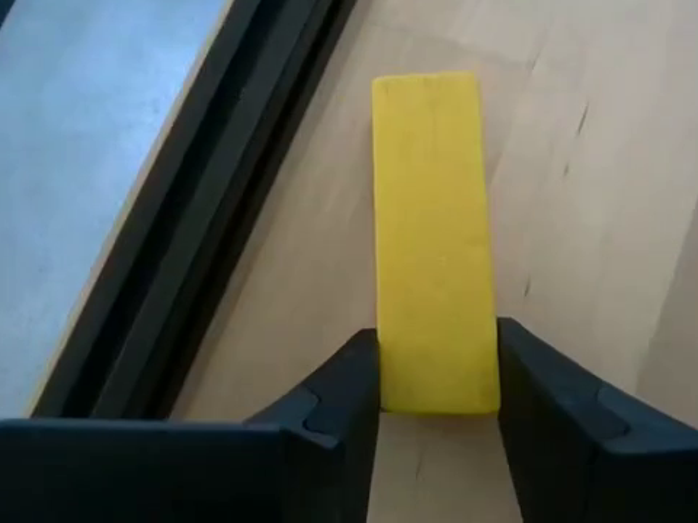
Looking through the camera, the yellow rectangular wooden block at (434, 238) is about 10.0 cm away.
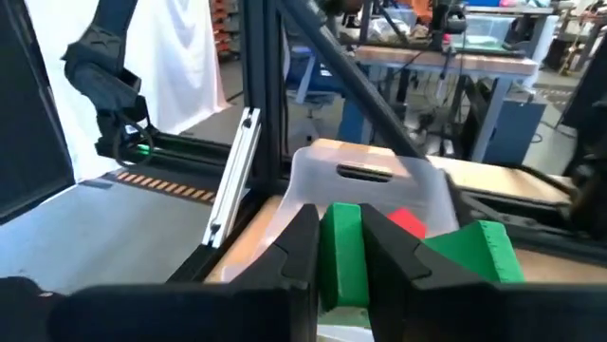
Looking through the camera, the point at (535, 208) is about 32.7 cm away.
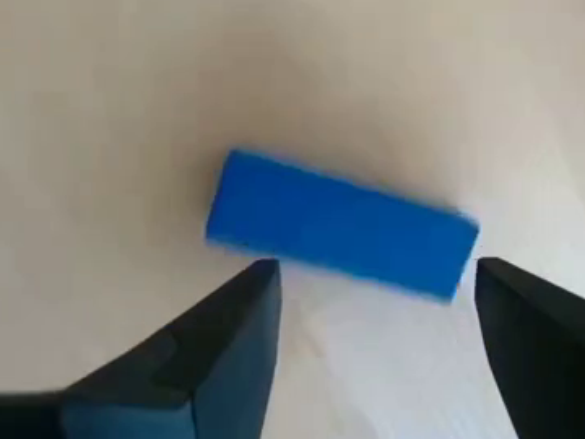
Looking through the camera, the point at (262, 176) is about 13.7 cm away.
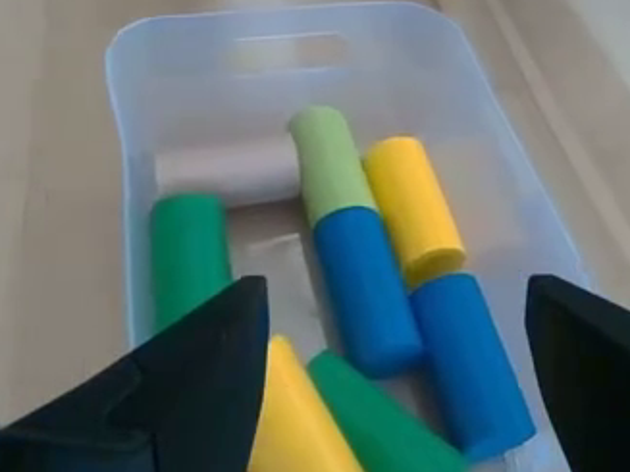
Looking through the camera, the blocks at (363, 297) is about 23.4 cm away.
